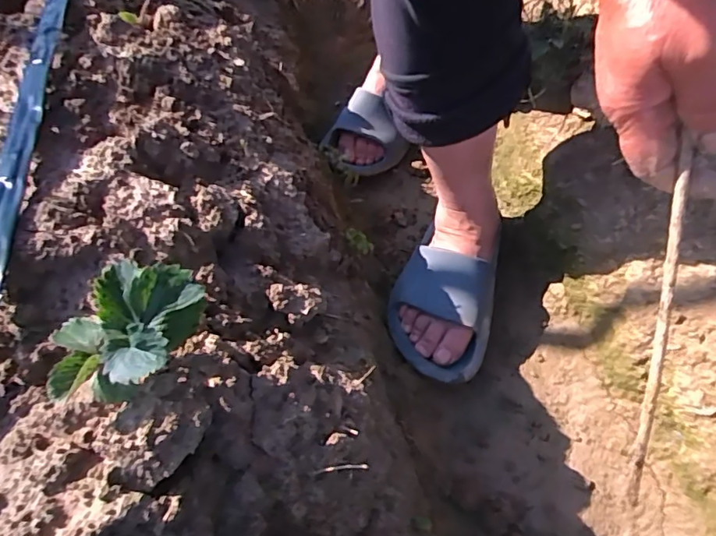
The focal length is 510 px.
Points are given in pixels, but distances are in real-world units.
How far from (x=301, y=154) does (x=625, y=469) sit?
1.569ft

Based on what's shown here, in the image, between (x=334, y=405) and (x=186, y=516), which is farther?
(x=334, y=405)

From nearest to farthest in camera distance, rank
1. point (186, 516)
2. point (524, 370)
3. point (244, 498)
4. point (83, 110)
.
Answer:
point (186, 516) < point (244, 498) < point (83, 110) < point (524, 370)

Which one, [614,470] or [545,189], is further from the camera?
[545,189]

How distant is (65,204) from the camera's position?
1.246 feet

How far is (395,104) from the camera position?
1.610 feet

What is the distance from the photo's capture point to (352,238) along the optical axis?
0.580 meters

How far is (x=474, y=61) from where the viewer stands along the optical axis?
1.386ft

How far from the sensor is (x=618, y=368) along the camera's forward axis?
0.514 metres

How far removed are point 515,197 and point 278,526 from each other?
49.1 centimetres

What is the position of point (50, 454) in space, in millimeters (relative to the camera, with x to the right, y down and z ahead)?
(-166, 101, 276)

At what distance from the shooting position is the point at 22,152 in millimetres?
404

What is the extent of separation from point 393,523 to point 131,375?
226 millimetres

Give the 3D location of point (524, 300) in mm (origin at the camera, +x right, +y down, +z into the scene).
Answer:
(200, 39, 617)

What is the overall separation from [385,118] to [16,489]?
2.119 feet

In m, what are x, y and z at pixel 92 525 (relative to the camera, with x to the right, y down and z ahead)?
(-0.131, 0.127, 0.253)

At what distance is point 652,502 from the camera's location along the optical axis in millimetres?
478

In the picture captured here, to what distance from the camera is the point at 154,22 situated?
58.4cm

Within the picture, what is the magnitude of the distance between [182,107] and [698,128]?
1.362ft

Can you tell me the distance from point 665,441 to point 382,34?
450 mm

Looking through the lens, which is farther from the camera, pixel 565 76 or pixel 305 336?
pixel 565 76

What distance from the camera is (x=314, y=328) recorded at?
1.354ft

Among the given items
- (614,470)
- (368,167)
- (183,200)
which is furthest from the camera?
(368,167)
